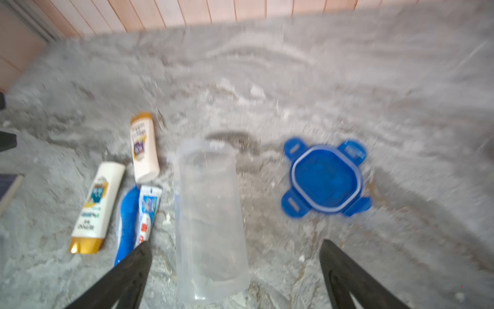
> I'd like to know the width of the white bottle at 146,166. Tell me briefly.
3.8 centimetres or so.
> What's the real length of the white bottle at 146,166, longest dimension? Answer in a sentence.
It comes to about 12.3 centimetres.
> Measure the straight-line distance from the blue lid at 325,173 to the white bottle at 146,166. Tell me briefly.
About 26.2 centimetres, straight-line.
